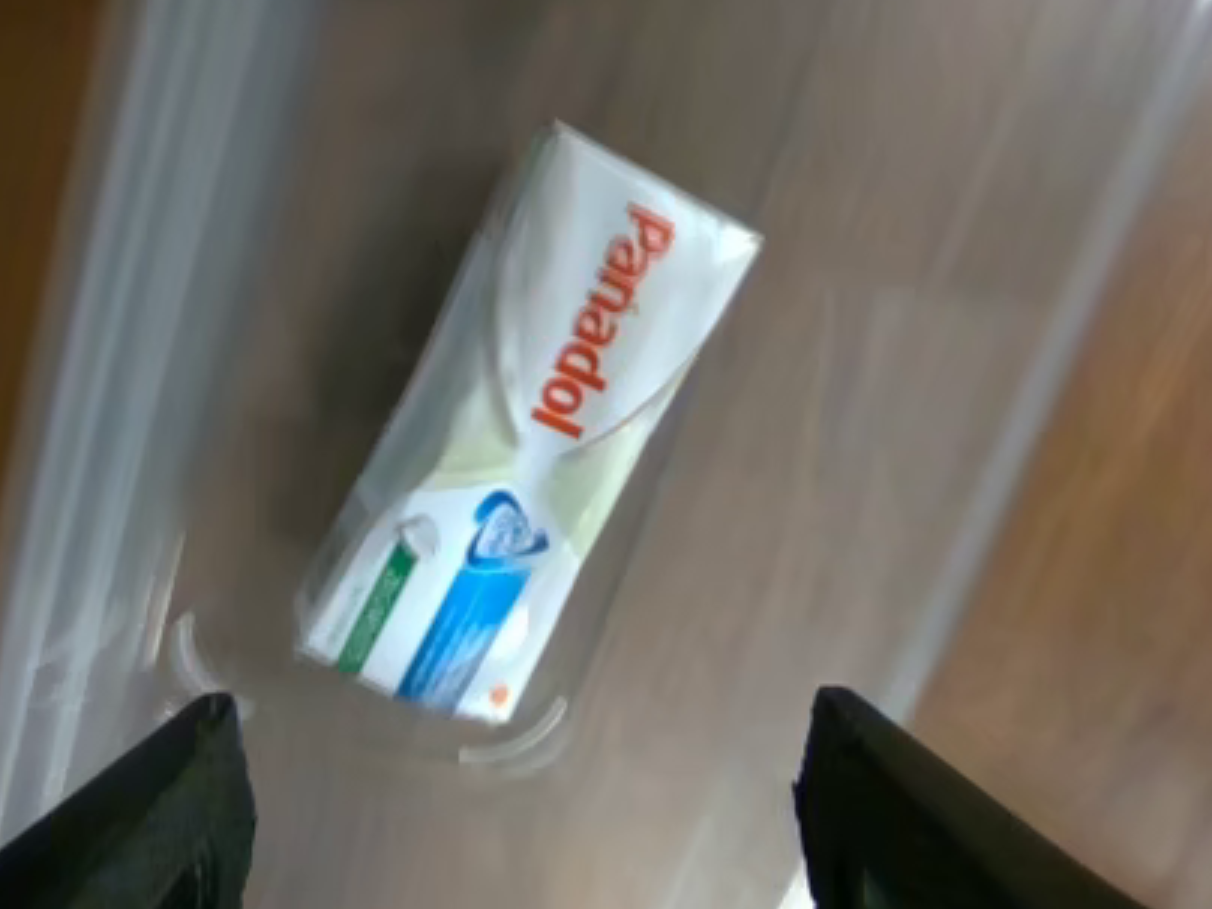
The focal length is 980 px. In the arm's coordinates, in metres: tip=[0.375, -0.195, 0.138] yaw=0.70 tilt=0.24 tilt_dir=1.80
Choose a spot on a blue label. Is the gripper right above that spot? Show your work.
Blue label: pixel (508, 547)
Going straight down, the gripper lands at: (472, 441)
Gap right in the picture: about 0.007 m
Gap up in the picture: about -0.023 m
Picture right, in the arm's axes = (cos(yaw), sin(yaw)) = (cos(0.70), sin(0.70)) = (0.765, 0.644)
Picture up, in the arm's axes = (-sin(yaw), cos(yaw)) = (-0.644, 0.765)
Move = gap right * picture right + gap up * picture up = 0.007 * (0.765, 0.644) + (-0.023) * (-0.644, 0.765) = (0.020, -0.013) m
Target = tip + move = (0.375, -0.195) + (0.020, -0.013) = (0.395, -0.208) m
Length of the move = sqrt(0.020^2 + (-0.013)^2) = 0.024 m
Lined up (within 0.02 m)? 0.024 >= 0.02, so no
